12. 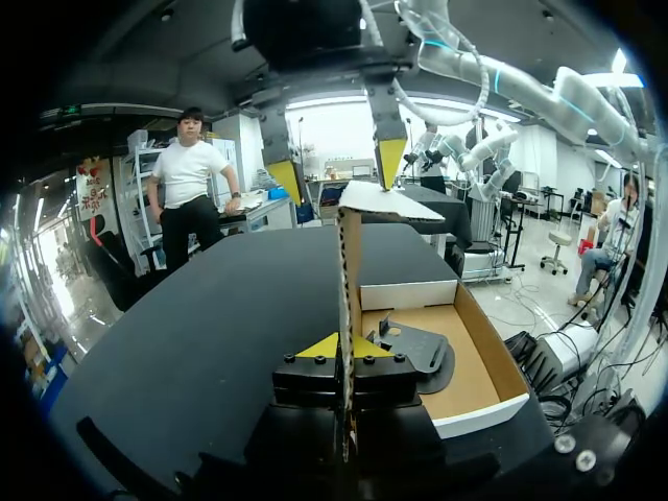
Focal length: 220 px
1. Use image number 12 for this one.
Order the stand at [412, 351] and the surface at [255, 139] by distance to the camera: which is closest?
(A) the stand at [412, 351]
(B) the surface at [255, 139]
(A)
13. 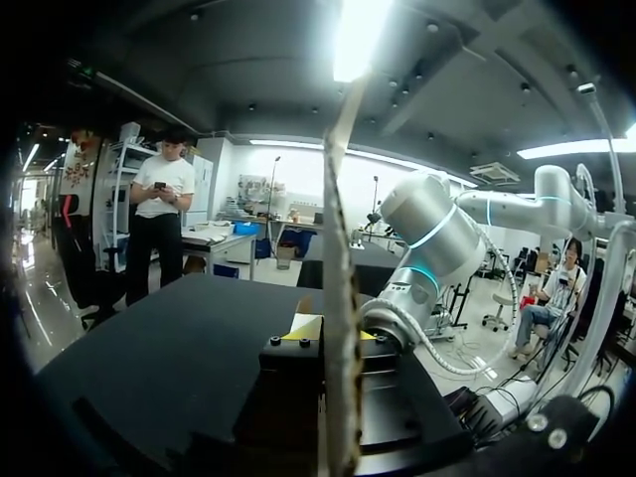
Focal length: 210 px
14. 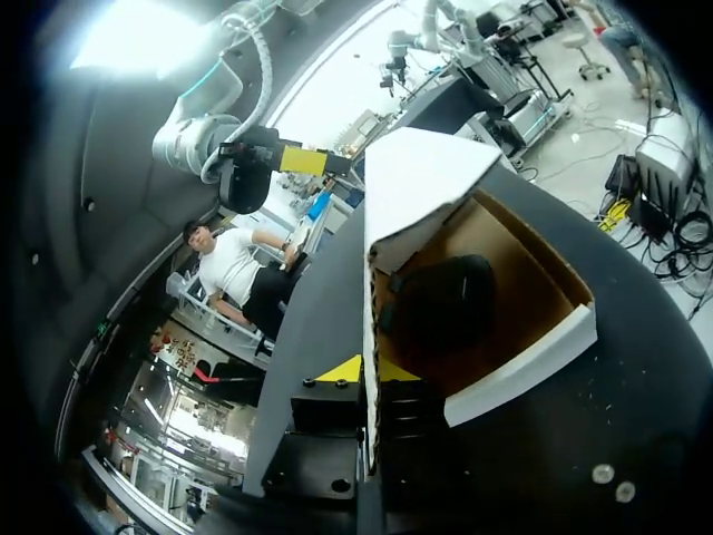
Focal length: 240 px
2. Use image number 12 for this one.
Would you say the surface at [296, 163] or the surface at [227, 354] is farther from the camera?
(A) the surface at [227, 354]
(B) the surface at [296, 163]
(A)
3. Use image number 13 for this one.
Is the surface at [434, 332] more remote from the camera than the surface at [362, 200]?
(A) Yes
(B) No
(B)
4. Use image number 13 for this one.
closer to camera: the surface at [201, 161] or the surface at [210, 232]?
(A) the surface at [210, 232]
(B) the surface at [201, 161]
(A)
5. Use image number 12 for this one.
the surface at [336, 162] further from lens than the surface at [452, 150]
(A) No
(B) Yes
(B)
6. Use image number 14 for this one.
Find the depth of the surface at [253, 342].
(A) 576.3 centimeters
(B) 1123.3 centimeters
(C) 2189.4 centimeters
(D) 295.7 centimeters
(D)
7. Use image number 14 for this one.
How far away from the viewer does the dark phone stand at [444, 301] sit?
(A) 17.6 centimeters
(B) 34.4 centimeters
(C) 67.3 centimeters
(A)
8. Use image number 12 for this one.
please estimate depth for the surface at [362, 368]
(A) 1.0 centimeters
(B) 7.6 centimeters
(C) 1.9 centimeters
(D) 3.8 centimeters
(B)
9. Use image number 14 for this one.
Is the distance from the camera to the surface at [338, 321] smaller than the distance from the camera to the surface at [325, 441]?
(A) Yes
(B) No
(B)
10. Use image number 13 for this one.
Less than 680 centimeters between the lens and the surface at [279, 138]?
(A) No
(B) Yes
(B)
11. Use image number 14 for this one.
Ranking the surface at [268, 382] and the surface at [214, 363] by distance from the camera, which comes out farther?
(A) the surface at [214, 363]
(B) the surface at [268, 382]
(A)
